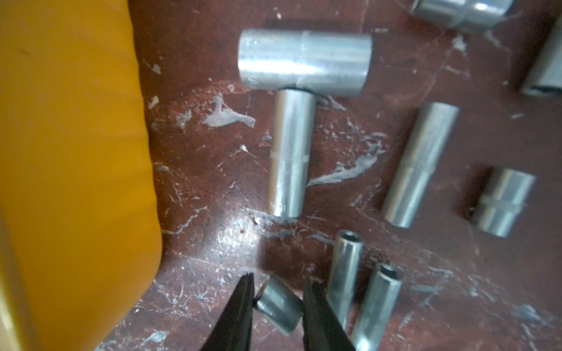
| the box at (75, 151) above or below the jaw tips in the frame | above |
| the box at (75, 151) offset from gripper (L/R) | 68 mm left |
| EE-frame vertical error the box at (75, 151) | 64 mm up |
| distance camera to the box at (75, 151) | 66 mm |
